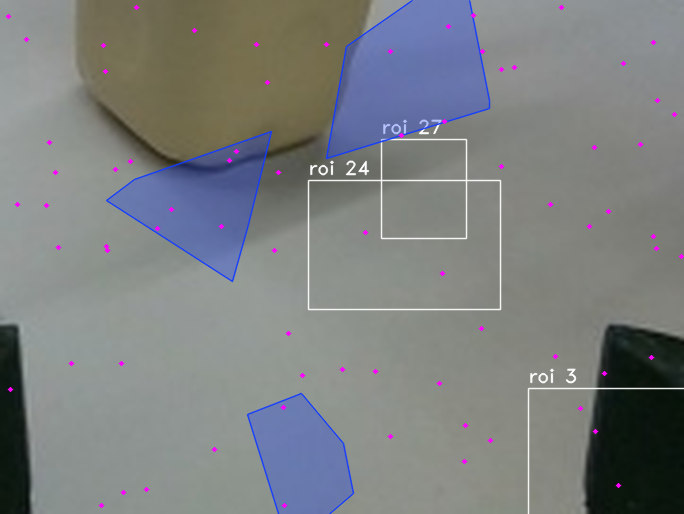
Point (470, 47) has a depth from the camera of 44.6 cm.
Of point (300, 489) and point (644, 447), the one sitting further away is point (300, 489).
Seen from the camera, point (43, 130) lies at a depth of 29.6 cm.
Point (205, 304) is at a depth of 24.6 cm.
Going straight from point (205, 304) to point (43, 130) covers 10.5 cm.
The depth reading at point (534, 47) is 46.5 cm.
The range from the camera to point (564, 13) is 51.5 cm.
